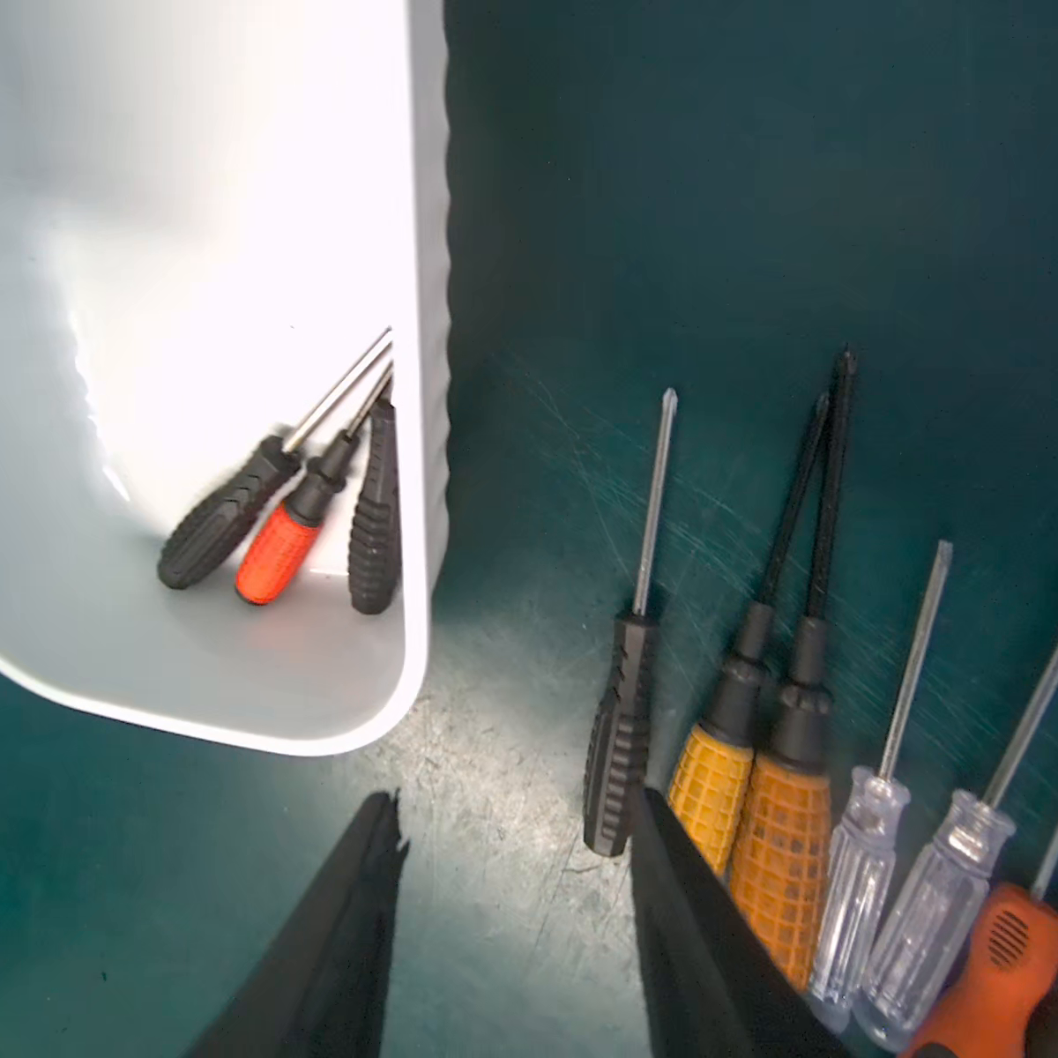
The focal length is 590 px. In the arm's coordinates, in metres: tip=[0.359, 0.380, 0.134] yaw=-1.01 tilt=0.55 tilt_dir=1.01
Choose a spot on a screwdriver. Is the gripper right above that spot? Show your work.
Screwdriver: pixel (615, 765)
Where the gripper would land: (600, 681)
Gap right in the image ≈ 0.007 m
Gap up in the image ≈ -0.021 m
Image right, in the arm's axes = (cos(yaw), sin(yaw)) = (cos(-1.01), sin(-1.01)) = (0.532, -0.847)
Image up, in the arm's axes = (-sin(yaw), cos(yaw)) = (0.847, 0.532)
Move = gap right · image right + gap up · image up = 0.007 · (0.532, -0.847) + (-0.021) · (0.847, 0.532) = (-0.014, -0.017) m
New position = tip + move = (0.359, 0.380) + (-0.014, -0.017) = (0.345, 0.363) m
Distance to move = √((-0.014)² + (-0.017)²) = 0.022 m
Lined up (within 0.02 m)? 0.022 ≥ 0.02, so no
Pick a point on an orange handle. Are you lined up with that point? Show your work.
Orange handle: pixel (280, 548)
Where the gripper would land: (600, 681)
Gap right in the image ≈ -0.106 m
Gap up in the image ≈ 0.043 m
Image right, in the arm's axes = (cos(yaw), sin(yaw)) = (cos(-1.01), sin(-1.01)) = (0.532, -0.847)
Image up, in the arm's axes = (-sin(yaw), cos(yaw)) = (0.847, 0.532)
Move = gap right · image right + gap up · image up = -0.106 · (0.532, -0.847) + 0.043 · (0.847, 0.532) = (-0.020, 0.113) m
New position = tip + move = (0.359, 0.380) + (-0.020, 0.113) = (0.339, 0.493) m
Distance to move = √((-0.020)² + 0.113²) = 0.115 m
Lined up (within 0.02 m)? 0.115 ≥ 0.02, so no
